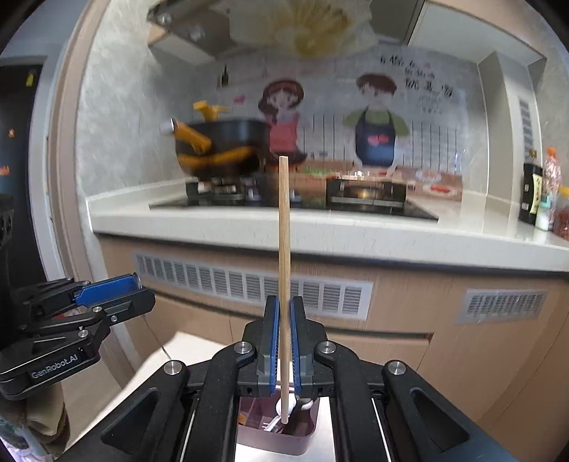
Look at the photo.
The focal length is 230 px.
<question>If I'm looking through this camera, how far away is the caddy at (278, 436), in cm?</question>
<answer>20.5 centimetres</answer>
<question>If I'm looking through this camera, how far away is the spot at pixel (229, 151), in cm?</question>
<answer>57.0 centimetres</answer>
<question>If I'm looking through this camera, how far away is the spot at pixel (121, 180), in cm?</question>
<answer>64.5 centimetres</answer>
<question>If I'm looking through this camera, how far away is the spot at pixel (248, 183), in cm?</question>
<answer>64.0 centimetres</answer>
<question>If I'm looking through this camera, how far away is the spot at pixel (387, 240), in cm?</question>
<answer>31.5 centimetres</answer>
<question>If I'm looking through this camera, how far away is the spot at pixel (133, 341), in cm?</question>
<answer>67.8 centimetres</answer>
